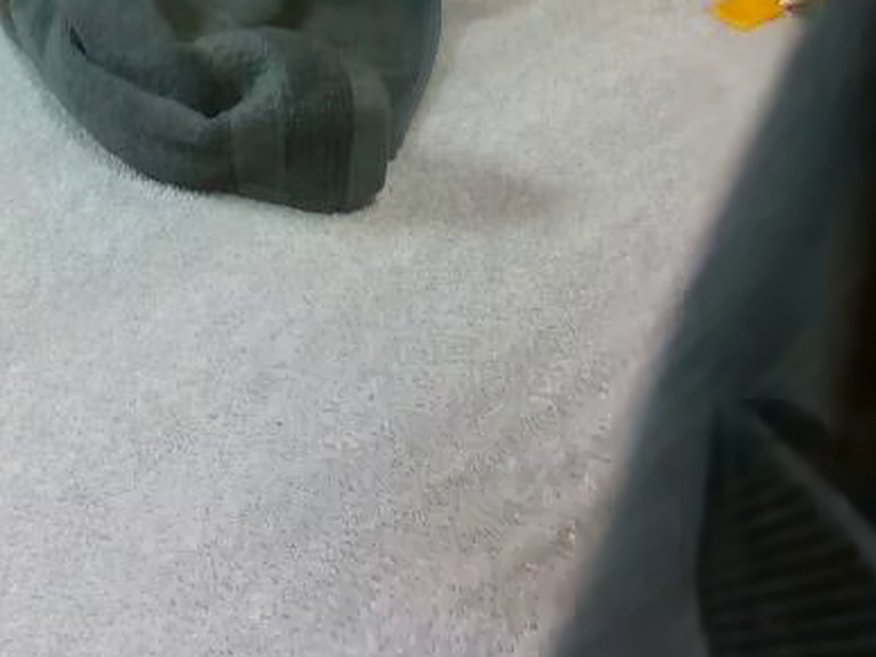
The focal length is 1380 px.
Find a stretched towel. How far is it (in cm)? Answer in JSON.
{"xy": [245, 60], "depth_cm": 61.2}
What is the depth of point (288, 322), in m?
0.575
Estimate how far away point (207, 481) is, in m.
0.511
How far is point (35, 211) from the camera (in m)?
0.633
